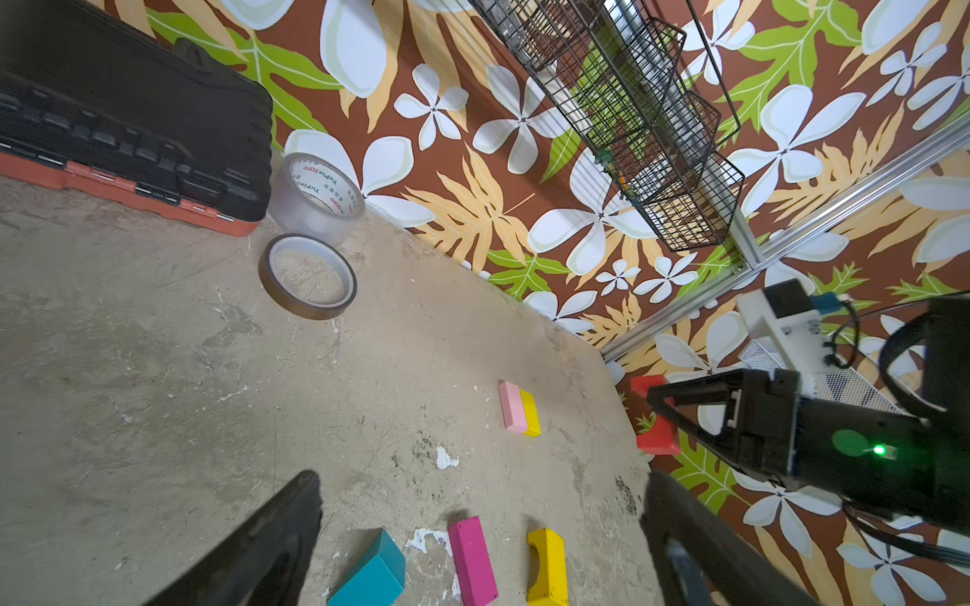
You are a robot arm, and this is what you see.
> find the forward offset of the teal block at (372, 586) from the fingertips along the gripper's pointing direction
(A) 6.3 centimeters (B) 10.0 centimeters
A
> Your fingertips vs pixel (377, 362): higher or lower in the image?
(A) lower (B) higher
A
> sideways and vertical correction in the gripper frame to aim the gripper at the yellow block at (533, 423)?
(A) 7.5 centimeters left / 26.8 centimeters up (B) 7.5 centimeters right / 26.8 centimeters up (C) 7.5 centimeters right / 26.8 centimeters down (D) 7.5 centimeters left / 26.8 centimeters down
C
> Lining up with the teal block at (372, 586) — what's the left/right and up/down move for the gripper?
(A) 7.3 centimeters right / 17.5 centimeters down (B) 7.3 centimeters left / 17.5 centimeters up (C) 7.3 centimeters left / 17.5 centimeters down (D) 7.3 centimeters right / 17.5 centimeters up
C
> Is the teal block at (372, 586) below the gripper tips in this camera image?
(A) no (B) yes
B
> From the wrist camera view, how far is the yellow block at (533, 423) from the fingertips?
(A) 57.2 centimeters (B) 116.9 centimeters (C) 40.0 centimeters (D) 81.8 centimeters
C
